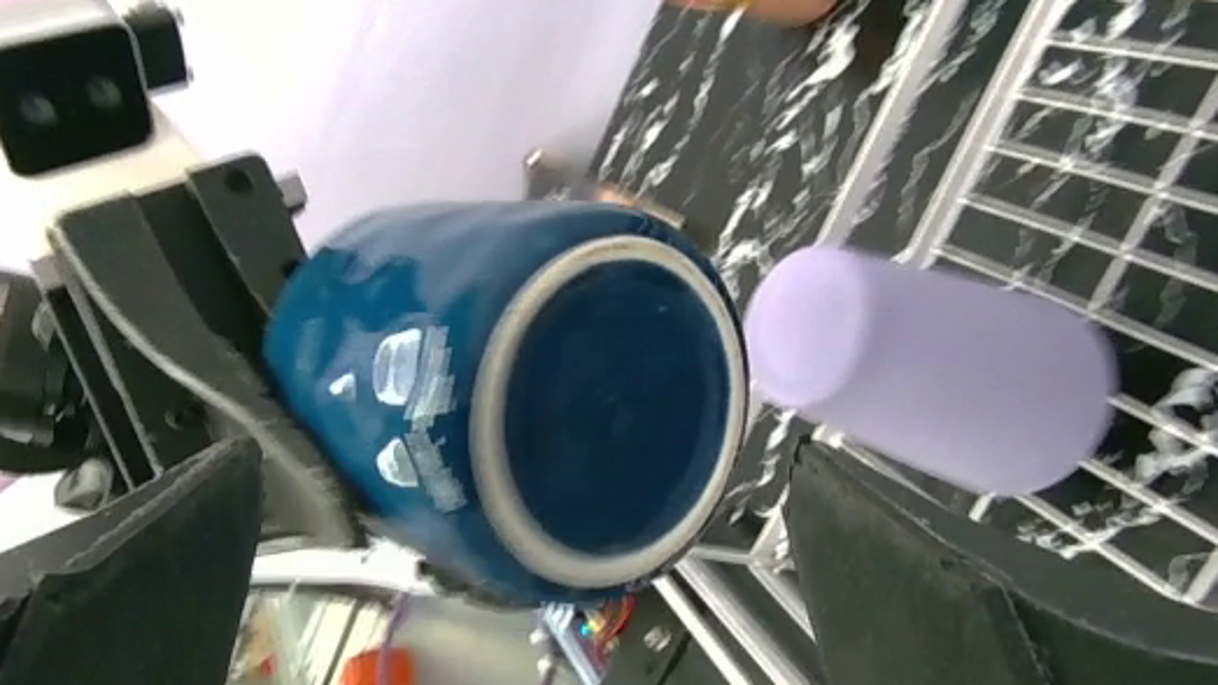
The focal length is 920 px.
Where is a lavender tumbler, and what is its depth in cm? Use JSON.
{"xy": [967, 378], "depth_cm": 32.2}
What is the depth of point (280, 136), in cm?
75.5
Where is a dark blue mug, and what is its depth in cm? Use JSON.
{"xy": [515, 371], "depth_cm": 16.3}
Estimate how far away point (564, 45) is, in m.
0.812
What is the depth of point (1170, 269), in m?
0.381
